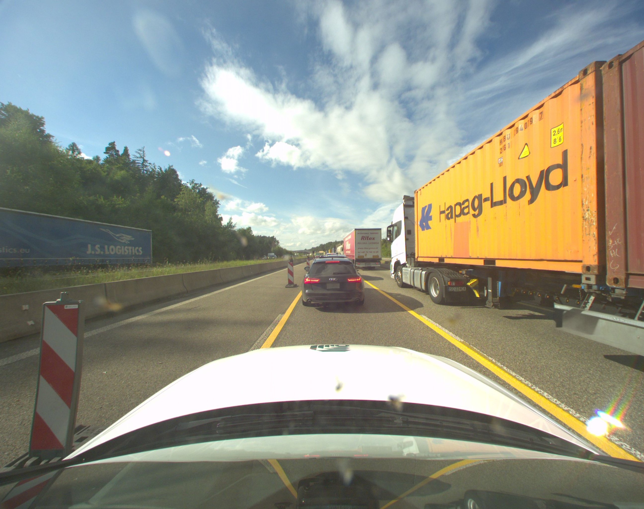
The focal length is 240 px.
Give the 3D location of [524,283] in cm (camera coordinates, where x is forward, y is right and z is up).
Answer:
(531, 436, -67)

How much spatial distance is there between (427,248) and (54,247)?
2174 cm

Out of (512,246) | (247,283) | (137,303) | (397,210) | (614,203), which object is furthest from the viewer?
(247,283)

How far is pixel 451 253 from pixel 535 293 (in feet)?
6.44

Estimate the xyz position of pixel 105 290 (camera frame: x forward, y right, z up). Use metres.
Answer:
(6.71, -6.15, -1.03)

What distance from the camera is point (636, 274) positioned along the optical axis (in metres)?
2.60

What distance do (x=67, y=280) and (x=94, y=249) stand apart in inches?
598

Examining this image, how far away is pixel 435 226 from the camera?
7353 millimetres

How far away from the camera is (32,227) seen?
14113mm

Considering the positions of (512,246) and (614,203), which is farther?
(512,246)

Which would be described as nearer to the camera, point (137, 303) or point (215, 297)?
point (137, 303)

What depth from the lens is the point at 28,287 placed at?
599 centimetres

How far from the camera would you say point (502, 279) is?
214 inches

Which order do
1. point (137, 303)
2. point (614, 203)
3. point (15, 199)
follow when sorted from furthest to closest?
point (15, 199) → point (137, 303) → point (614, 203)

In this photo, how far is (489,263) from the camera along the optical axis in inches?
200

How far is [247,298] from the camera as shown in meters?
8.52

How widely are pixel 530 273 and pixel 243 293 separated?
8.95 m

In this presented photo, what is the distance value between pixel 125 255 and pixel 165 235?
868 inches

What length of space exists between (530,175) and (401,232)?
21.3ft

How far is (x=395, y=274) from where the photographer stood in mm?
11725

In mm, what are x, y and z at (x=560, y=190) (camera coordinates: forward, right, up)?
(3422, 3325, 885)

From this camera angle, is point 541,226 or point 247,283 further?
point 247,283

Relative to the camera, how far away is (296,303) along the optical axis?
302 inches
